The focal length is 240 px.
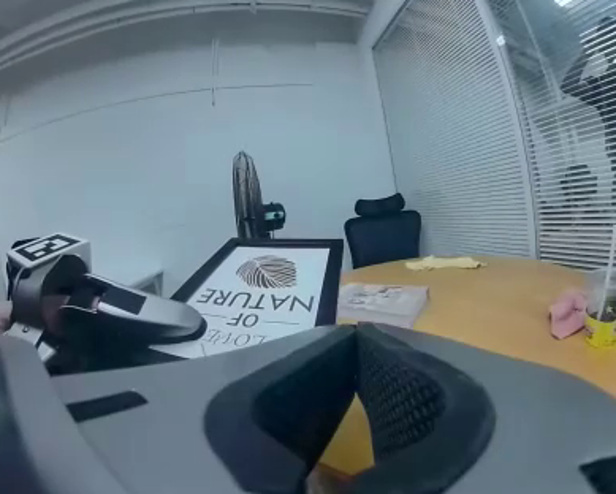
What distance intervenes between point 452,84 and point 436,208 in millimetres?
730

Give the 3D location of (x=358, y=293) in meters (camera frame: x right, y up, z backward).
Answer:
(0.146, -0.141, -0.701)

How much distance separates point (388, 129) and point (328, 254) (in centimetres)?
174.8

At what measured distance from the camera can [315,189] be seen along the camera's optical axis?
1860 mm

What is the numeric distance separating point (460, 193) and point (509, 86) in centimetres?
59.5

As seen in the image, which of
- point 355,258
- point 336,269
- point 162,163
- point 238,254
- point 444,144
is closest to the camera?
point 336,269

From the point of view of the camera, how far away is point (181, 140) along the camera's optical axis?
5.715ft

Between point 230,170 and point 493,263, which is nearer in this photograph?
point 493,263

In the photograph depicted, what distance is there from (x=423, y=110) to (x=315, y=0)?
1349mm

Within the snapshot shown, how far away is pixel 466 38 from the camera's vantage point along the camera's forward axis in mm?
709

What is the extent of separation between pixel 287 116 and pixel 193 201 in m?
1.00

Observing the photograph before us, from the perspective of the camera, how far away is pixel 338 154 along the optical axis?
1837 mm

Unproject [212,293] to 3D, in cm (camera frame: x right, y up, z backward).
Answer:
(-9.1, -4.6, -23.3)

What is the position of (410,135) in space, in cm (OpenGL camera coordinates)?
(67.5, 74.4, -138.1)

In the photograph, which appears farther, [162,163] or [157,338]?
[162,163]

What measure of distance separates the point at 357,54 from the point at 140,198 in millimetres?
2277

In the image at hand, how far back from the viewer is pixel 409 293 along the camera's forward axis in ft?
2.04

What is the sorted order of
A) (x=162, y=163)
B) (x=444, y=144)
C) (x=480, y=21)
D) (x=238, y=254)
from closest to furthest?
(x=238, y=254) → (x=480, y=21) → (x=444, y=144) → (x=162, y=163)

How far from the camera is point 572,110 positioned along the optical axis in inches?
16.15

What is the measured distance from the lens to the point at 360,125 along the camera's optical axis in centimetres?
181.7

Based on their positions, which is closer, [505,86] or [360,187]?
[505,86]

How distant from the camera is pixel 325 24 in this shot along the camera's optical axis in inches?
68.55

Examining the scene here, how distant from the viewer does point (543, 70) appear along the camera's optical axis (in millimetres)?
449
